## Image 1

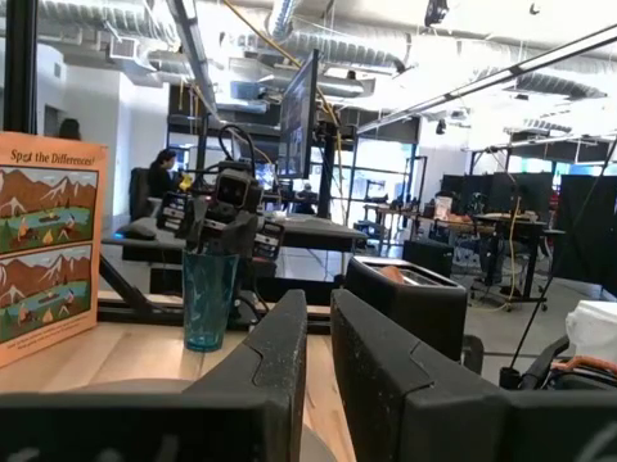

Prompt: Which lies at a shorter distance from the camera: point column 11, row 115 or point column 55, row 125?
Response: point column 11, row 115

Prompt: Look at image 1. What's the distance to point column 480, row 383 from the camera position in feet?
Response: 0.2 ft

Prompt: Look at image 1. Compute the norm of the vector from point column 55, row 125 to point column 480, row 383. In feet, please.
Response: 22.5 ft

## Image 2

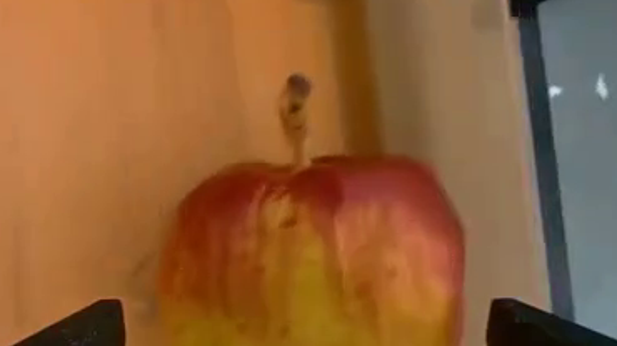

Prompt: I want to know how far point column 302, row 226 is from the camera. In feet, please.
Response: 0.3 ft

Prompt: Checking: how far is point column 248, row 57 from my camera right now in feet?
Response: 0.6 ft

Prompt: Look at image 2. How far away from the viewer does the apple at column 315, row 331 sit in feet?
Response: 0.3 ft

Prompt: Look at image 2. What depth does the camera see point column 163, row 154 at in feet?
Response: 0.5 ft

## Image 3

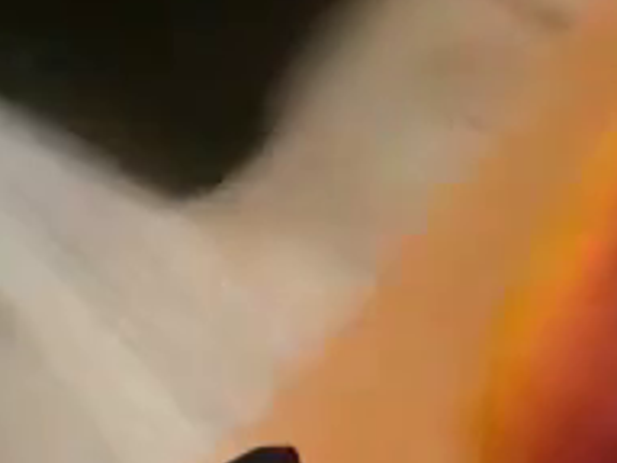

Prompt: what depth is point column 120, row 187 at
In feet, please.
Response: 0.9 ft

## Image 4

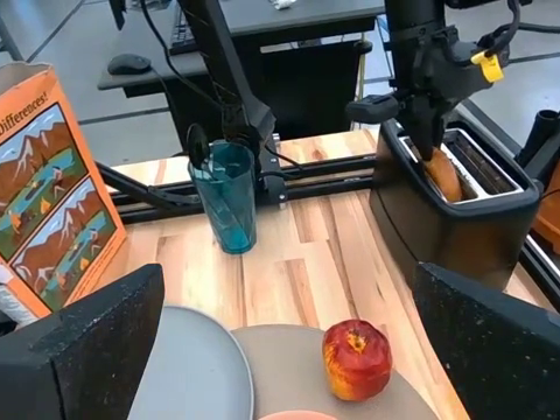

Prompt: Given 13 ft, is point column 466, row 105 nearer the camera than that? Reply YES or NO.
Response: YES

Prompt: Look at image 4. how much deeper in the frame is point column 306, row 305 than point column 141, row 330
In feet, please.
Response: 1.4 ft

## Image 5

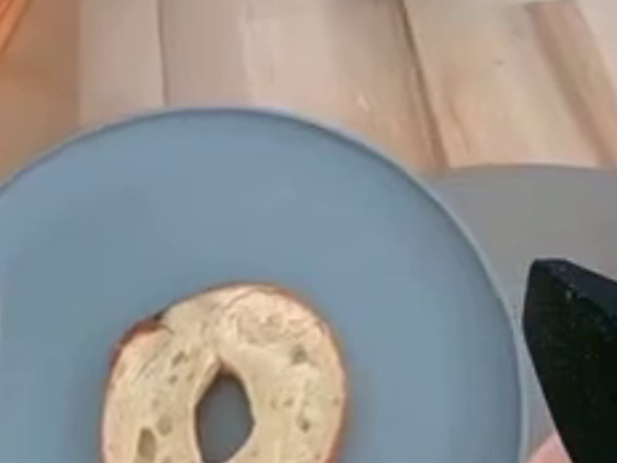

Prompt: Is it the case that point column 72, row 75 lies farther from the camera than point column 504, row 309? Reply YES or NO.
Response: YES

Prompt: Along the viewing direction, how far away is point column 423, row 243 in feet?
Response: 1.3 ft

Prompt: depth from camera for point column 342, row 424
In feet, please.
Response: 1.2 ft

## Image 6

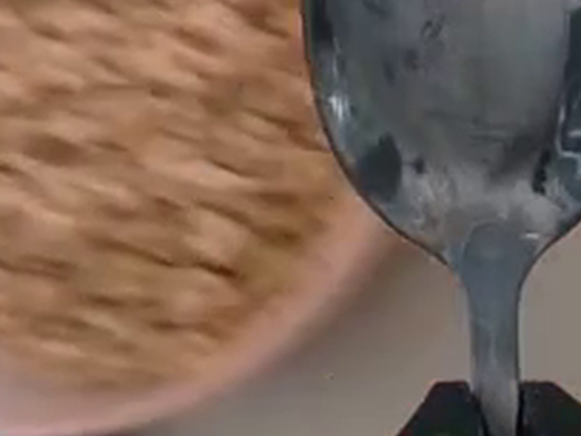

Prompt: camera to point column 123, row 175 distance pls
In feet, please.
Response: 0.7 ft

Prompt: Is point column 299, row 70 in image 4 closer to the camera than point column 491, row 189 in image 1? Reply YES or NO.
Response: YES

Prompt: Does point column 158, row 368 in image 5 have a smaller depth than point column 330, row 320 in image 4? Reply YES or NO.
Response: YES

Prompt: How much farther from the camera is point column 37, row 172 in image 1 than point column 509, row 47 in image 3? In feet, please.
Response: 1.0 ft

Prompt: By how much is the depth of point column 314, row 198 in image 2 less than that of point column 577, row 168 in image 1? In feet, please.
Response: 19.1 ft

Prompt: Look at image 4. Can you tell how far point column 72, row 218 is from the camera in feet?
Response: 1.7 ft

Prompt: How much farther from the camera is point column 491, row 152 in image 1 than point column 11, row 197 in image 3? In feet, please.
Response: 18.3 ft

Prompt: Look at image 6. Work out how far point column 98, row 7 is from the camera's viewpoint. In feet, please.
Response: 0.8 ft

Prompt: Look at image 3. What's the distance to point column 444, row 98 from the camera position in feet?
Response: 0.8 ft

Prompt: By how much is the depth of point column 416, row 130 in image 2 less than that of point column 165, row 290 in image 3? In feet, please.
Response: 0.3 ft

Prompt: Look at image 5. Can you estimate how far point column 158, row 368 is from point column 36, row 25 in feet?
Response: 0.8 ft

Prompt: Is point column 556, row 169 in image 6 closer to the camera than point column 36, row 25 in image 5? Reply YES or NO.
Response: YES

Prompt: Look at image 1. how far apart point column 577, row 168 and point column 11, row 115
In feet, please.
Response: 22.2 ft

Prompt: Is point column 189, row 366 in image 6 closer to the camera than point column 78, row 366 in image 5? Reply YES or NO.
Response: YES

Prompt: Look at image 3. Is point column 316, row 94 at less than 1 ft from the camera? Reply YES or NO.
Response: YES

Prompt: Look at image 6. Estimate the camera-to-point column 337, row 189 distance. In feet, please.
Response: 0.7 ft

